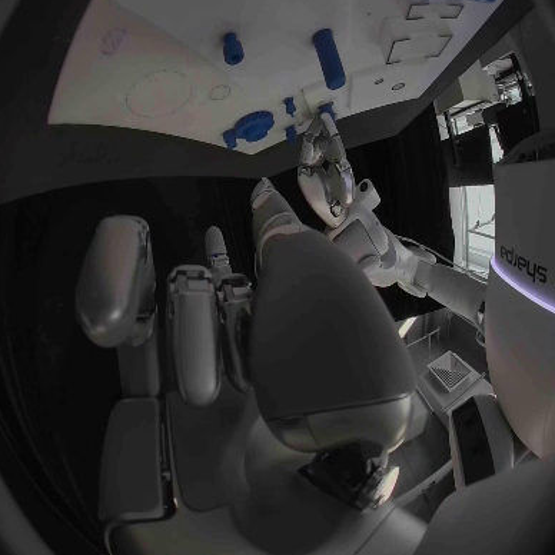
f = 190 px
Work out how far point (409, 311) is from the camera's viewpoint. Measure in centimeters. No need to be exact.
135 centimeters
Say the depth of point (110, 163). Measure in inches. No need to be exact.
7 inches
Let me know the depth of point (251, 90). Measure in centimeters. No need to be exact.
15 centimeters
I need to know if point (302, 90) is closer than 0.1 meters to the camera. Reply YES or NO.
NO
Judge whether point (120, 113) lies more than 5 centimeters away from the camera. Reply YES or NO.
YES
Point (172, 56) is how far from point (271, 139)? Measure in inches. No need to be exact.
11 inches
